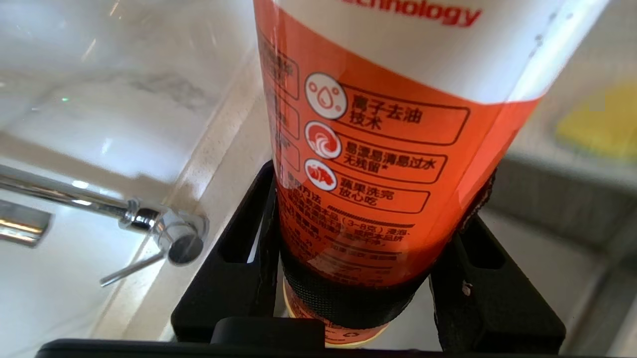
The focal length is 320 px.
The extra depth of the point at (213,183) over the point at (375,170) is 422 millimetres.
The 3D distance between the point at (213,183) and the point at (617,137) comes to 441 millimetres.
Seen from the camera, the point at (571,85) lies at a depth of 265 millimetres.
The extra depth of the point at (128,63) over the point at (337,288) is 309 millimetres.
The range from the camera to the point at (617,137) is 223 millimetres.
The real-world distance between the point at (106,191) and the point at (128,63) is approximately 162 millimetres.
